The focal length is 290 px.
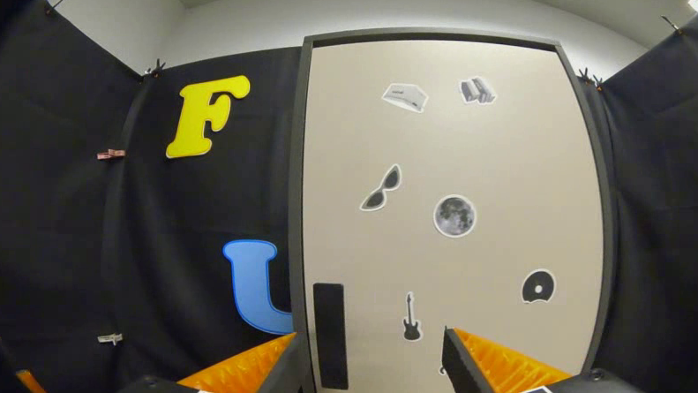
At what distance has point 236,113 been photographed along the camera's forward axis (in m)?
0.831

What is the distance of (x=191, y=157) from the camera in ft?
2.625

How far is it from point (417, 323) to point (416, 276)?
0.061 meters

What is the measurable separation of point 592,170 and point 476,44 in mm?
251

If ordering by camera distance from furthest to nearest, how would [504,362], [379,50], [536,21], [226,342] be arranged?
[536,21] > [226,342] > [379,50] > [504,362]

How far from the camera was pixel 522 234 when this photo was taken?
0.266 meters

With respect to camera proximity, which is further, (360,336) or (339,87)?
(339,87)

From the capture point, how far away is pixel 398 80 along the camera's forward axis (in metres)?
0.325

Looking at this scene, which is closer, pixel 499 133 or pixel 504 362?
pixel 504 362

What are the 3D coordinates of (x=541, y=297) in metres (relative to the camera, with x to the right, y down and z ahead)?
(0.217, 0.129, 0.247)

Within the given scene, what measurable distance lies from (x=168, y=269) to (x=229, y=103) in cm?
63.5

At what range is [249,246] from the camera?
72.1 centimetres

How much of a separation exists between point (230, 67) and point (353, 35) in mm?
750

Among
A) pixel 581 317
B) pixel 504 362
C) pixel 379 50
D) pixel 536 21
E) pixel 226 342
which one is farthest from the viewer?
pixel 536 21

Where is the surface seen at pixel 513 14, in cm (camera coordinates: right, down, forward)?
(89.6, -119.4, 107.3)

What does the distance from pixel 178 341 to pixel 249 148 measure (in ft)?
2.434

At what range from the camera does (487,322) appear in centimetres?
25.6

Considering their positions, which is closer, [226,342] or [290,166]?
[290,166]

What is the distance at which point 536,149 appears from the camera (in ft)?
0.906

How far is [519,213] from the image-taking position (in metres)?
0.270

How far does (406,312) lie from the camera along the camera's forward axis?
0.275 m

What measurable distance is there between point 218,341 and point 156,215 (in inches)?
19.29

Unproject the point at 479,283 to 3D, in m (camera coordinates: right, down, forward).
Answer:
(0.140, 0.107, 0.267)
